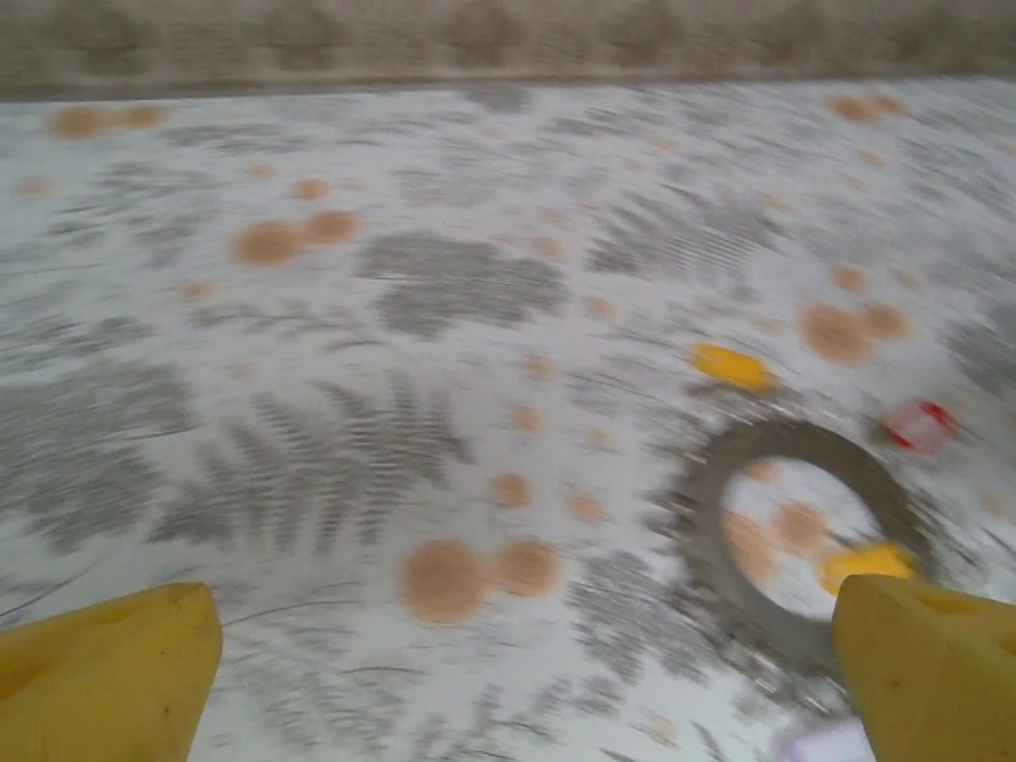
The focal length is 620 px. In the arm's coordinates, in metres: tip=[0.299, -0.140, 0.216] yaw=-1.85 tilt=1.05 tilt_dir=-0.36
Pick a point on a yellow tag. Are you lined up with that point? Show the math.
Yellow tag: at (886, 559)
Spot straight below the gripper: (465, 730)
Error right in the image ≈ 0.216 m
Error up in the image ≈ 0.078 m
Image right, in the arm's axes = (cos(yaw), sin(yaw)) = (cos(-1.85), sin(-1.85)) = (-0.276, -0.961)
Image up, in the arm's axes = (-sin(yaw), cos(yaw)) = (0.961, -0.276)
Move = error right × image right + error up × image up = 0.216 × (-0.276, -0.961) + 0.078 × (0.961, -0.276) = (0.015, -0.229) m
Target = tip + move = (0.299, -0.140) + (0.015, -0.229) = (0.314, -0.369) m
Length of the move = √(0.015² + (-0.229)²) = 0.229 m
Lined up (within 0.02 m)? 0.229 ≥ 0.02, so no
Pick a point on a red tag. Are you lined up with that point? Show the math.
Red tag: at (918, 424)
Spot straight below the gripper: (465, 730)
Error right in the image ≈ 0.265 m
Error up in the image ≈ 0.159 m
Image right, in the arm's axes = (cos(yaw), sin(yaw)) = (cos(-1.85), sin(-1.85)) = (-0.276, -0.961)
Image up, in the arm's axes = (-sin(yaw), cos(yaw)) = (0.961, -0.276)
Move = error right × image right + error up × image up = 0.265 × (-0.276, -0.961) + 0.159 × (0.961, -0.276) = (0.080, -0.299) m
Target = tip + move = (0.299, -0.140) + (0.080, -0.299) = (0.379, -0.439) m
Length of the move = √(0.080² + (-0.299)²) = 0.310 m
Lined up (within 0.02 m)? 0.310 ≥ 0.02, so no
